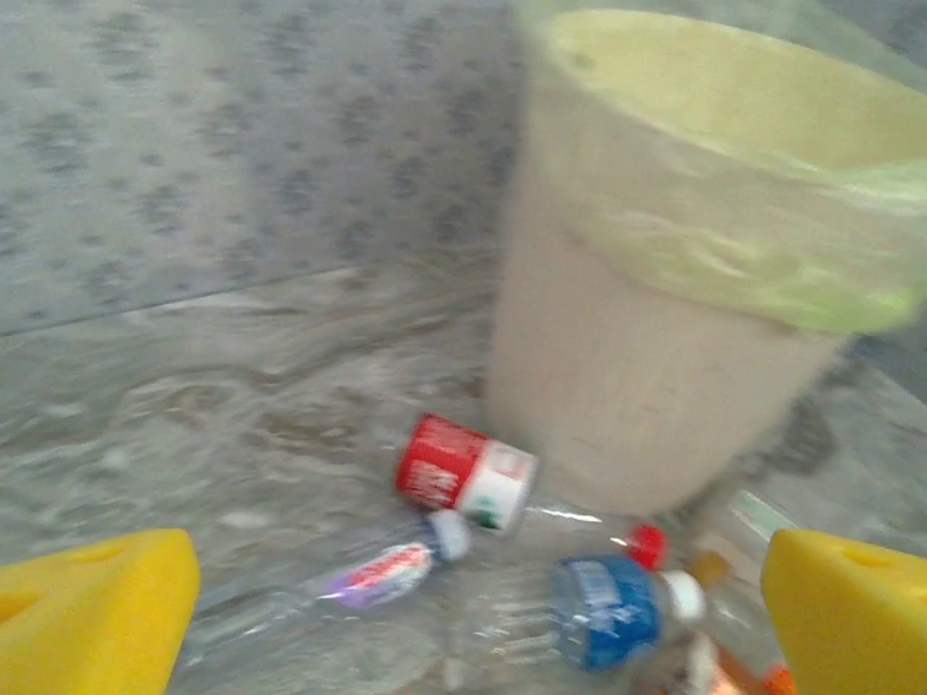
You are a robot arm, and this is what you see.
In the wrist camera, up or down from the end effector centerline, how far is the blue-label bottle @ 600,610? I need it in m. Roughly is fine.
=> down by 0.21m
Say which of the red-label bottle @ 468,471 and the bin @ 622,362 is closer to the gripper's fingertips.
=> the bin
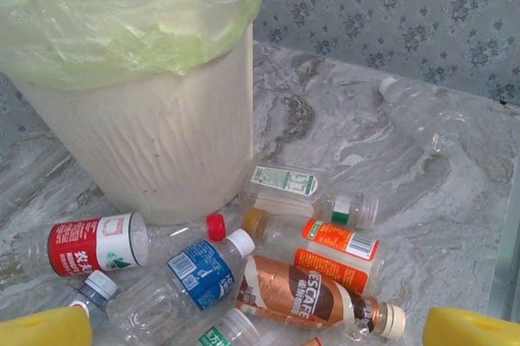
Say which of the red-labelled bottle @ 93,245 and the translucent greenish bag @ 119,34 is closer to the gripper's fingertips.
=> the translucent greenish bag
